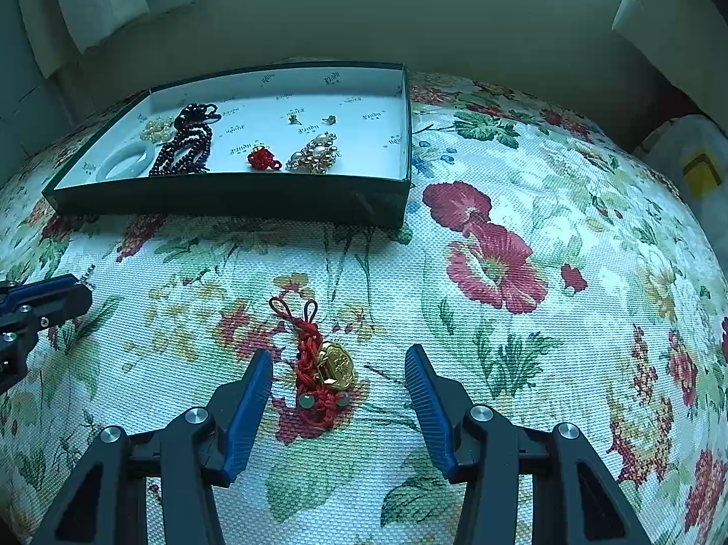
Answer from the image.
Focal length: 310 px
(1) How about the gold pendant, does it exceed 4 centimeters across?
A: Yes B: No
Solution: B
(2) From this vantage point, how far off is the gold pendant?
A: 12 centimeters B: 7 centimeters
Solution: A
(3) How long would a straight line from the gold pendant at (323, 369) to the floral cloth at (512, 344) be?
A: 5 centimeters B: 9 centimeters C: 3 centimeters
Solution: B
